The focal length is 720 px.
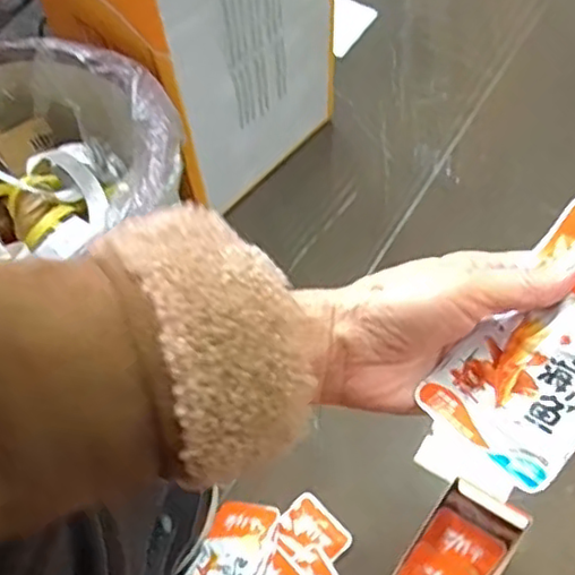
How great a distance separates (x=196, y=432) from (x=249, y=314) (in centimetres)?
5.1

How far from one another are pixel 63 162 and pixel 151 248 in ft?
1.42

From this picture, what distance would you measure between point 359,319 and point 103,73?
0.44m

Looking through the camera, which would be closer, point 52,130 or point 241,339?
point 241,339

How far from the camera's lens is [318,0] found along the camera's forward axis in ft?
2.52

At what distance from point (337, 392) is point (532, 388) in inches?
3.35

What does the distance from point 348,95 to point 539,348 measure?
2.356 ft

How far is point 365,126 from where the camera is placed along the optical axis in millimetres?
946

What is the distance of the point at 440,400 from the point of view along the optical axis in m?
0.32

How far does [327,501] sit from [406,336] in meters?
0.48

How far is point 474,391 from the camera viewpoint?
322mm

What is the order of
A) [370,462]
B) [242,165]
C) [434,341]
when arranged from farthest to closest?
1. [242,165]
2. [370,462]
3. [434,341]

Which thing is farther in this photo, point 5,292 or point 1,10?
point 1,10

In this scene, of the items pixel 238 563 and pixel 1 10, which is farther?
pixel 1 10

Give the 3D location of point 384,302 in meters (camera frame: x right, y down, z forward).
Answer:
(0.042, 0.007, 0.307)

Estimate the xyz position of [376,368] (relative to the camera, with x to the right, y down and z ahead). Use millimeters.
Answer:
(39, 36, 314)

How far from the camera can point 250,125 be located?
2.682 ft

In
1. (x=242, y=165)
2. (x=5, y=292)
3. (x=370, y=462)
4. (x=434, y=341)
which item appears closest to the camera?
(x=5, y=292)

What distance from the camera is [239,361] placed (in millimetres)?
277

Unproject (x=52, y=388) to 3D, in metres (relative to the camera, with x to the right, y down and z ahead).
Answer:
(-0.087, 0.038, 0.265)

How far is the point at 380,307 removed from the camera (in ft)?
1.00

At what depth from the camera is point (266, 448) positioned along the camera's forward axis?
11.68 inches

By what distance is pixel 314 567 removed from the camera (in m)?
0.69
